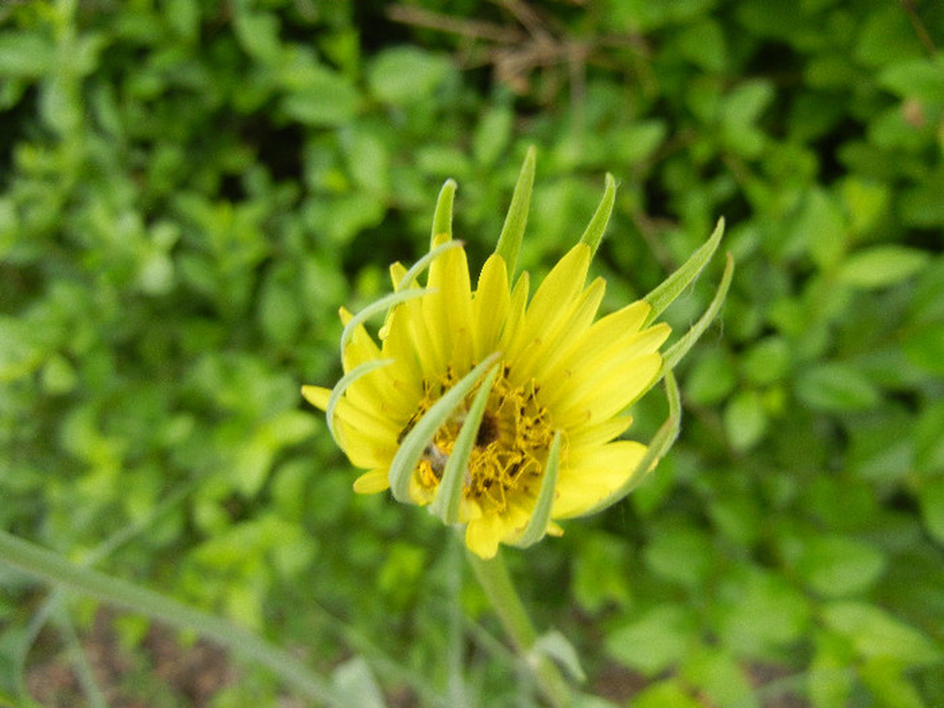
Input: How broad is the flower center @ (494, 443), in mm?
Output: 20
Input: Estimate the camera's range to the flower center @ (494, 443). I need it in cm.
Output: 13.6
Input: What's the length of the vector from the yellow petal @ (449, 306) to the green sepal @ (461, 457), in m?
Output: 0.030
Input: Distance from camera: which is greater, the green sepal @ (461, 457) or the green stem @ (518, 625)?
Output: green stem
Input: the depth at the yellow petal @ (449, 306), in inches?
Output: 4.9
